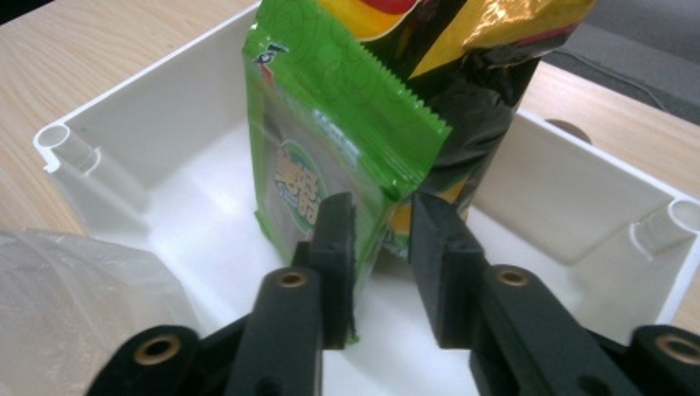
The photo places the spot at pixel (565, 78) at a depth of 32 centimeters.
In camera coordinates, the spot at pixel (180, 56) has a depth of 23 centimeters.
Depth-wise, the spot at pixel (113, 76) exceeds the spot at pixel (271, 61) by 20 centimeters.
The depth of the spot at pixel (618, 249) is 19 centimeters.
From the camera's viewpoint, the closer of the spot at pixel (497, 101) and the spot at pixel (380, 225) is the spot at pixel (380, 225).
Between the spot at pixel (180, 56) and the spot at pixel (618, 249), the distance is 28 centimeters.
